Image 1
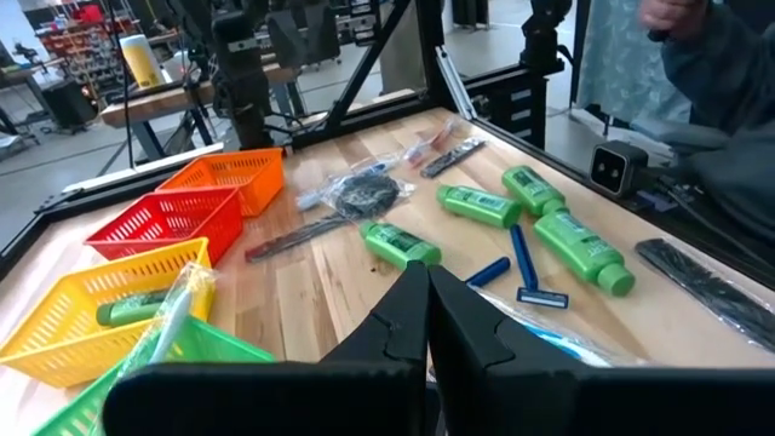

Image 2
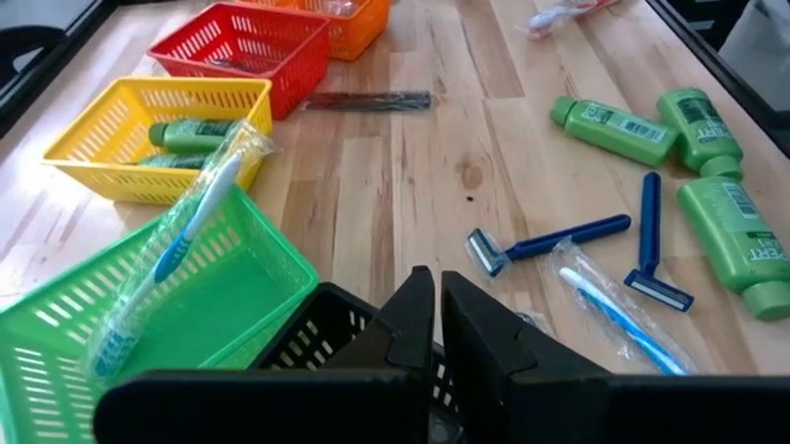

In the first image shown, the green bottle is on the right.
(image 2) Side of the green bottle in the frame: right.
